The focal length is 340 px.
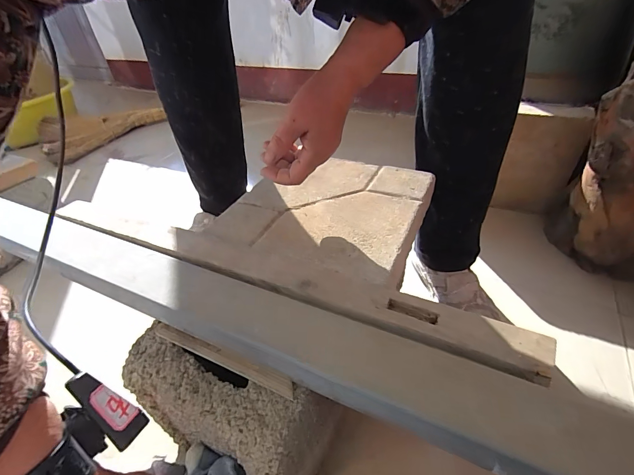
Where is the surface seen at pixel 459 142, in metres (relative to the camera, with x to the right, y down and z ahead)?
(0.189, -0.125, 0.449)

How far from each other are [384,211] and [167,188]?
993 millimetres

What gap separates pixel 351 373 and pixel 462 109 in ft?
1.120

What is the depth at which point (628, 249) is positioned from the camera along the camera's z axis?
0.545m

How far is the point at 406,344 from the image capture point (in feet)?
0.886

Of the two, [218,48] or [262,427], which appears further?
[218,48]

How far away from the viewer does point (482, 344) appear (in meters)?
0.259

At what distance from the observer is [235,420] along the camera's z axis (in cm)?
28.2

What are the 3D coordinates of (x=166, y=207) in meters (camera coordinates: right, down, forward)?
(-0.522, -0.104, 1.178)

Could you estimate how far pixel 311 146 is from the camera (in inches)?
13.48

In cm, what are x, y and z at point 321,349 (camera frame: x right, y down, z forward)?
(0.3, 9.2, 27.8)

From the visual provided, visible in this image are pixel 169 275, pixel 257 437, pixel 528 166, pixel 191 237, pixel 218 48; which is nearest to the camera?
pixel 257 437

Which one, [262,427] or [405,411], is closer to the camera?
[405,411]

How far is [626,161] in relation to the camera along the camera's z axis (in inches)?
18.46

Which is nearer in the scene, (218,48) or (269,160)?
(269,160)

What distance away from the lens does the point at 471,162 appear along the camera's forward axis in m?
0.462

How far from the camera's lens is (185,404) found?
0.978 feet

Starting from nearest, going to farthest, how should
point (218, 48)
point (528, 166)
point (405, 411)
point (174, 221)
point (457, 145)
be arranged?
point (405, 411) < point (457, 145) < point (218, 48) < point (528, 166) < point (174, 221)

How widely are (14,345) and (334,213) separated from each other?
309mm

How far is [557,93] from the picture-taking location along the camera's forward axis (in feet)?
2.405

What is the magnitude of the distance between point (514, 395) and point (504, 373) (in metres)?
0.015

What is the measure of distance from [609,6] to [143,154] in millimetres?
1261

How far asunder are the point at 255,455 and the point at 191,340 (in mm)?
122
